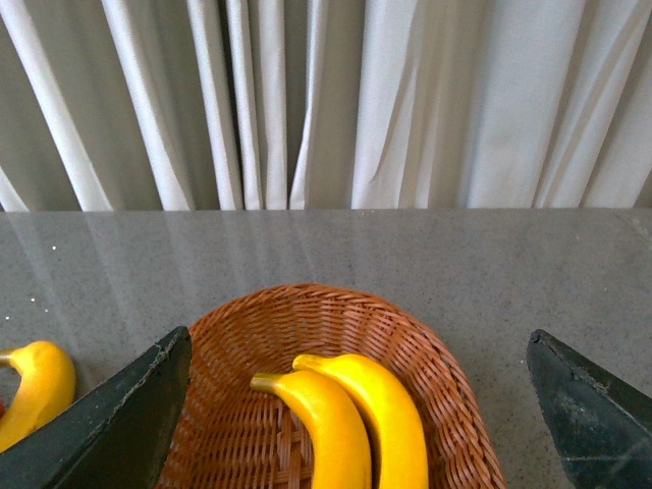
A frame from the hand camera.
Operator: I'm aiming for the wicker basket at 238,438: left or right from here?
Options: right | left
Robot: left
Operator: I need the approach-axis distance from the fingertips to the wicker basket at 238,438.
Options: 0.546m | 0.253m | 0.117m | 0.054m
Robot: 0.117m
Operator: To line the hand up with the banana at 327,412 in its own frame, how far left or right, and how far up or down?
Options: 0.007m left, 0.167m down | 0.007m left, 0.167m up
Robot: 0.007m left, 0.167m down
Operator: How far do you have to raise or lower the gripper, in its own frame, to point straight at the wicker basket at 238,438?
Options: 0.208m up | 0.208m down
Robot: 0.208m down
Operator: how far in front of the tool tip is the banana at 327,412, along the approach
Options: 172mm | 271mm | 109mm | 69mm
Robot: 109mm
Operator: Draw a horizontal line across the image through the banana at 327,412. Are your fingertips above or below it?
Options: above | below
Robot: above
